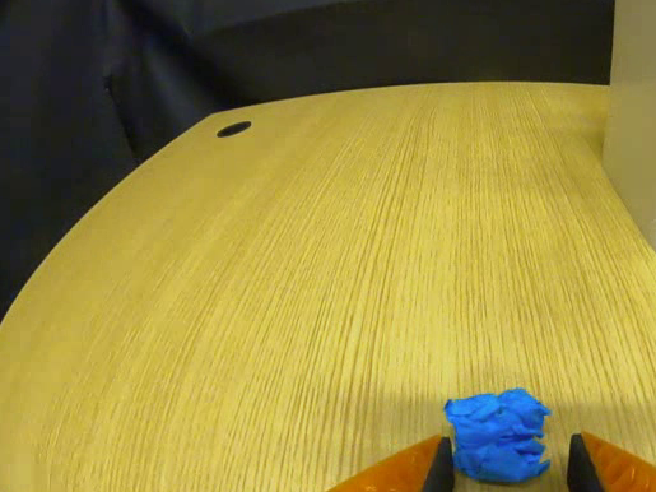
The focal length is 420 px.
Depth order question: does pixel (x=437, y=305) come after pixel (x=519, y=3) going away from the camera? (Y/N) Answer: N
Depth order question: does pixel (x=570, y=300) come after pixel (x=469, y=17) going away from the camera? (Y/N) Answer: N
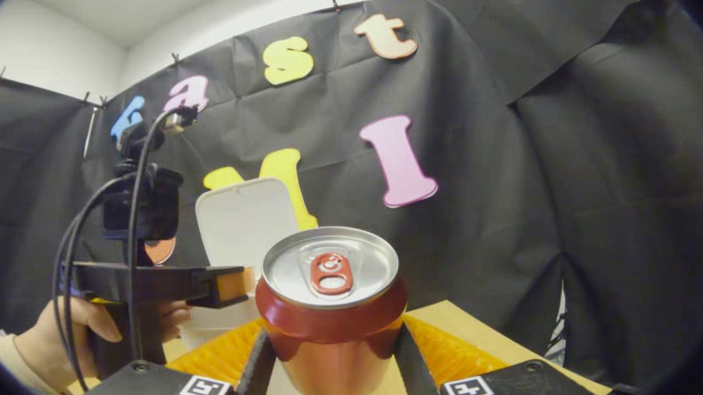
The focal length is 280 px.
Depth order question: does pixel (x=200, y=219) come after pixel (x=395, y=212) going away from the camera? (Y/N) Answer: N
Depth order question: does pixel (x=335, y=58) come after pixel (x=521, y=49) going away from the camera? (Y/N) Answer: Y
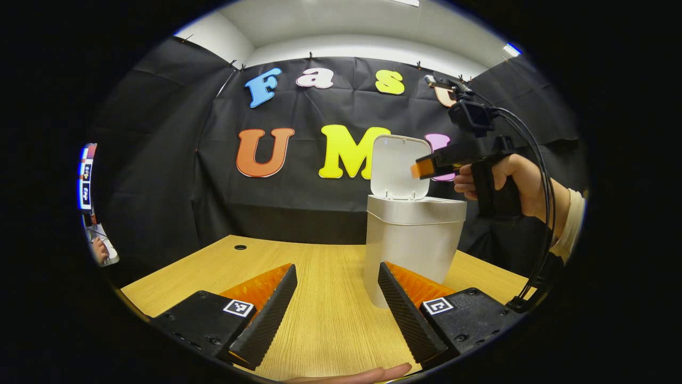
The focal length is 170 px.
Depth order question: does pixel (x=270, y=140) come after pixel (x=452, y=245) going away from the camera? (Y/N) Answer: Y
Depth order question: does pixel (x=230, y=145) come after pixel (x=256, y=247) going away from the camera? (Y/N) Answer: Y
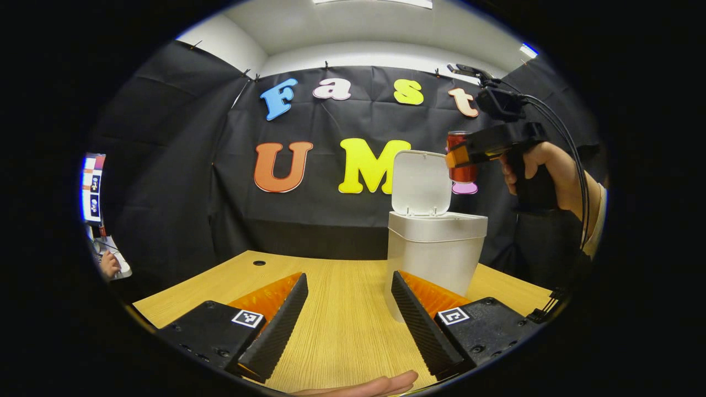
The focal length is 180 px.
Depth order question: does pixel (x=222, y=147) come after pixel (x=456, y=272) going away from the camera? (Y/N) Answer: Y
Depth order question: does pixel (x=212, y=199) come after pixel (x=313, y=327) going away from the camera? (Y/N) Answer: Y
